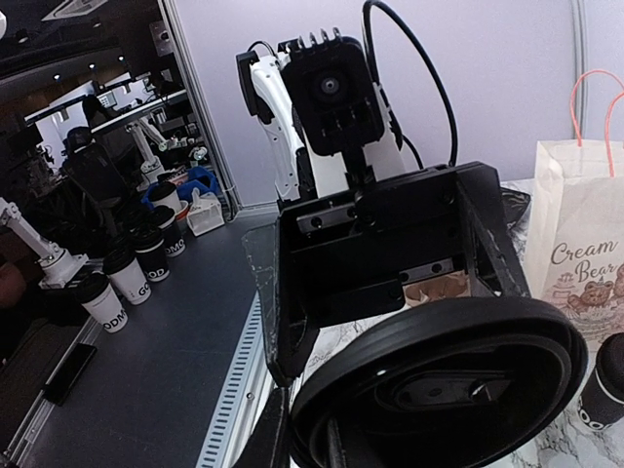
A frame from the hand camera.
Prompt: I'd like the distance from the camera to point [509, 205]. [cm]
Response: Approximately 66.6 centimetres.

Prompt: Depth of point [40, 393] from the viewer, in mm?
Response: Approximately 508 millimetres.

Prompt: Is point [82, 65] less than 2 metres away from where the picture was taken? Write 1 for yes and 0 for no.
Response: 0

